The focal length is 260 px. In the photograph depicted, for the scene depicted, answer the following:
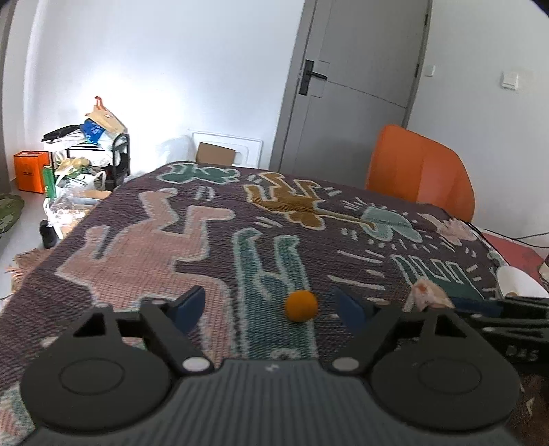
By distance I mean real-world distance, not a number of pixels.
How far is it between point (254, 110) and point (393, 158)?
106.6 centimetres

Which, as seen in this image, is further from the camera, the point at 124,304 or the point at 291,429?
the point at 124,304

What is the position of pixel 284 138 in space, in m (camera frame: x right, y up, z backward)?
(0.083, 0.589, -1.584)

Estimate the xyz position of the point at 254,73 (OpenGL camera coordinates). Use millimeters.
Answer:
(-111, 957, -1363)

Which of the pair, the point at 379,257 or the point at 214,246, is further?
the point at 379,257

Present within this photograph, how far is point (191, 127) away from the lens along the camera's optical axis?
4.965 feet

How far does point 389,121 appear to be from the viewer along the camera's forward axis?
1.529 m

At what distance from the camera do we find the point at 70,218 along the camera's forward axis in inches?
33.74

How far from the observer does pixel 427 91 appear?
1277mm

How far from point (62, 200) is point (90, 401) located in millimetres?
1295

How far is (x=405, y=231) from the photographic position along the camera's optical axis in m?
0.367

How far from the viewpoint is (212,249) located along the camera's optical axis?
0.798ft

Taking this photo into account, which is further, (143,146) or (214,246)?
(143,146)

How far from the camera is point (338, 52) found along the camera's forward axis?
4.229ft

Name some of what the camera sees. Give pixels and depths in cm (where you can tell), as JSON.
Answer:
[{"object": "small orange fruit", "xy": [301, 305], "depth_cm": 18.2}, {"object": "patterned blanket", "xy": [213, 237], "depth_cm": 26.2}, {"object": "cluttered rack", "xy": [93, 148], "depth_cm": 130.8}, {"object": "grey door", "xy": [357, 86], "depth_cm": 140.7}, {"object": "orange box", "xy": [31, 172]}, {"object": "orange chair", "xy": [420, 172], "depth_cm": 74.9}]

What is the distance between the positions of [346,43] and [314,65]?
271mm

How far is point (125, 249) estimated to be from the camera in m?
0.214
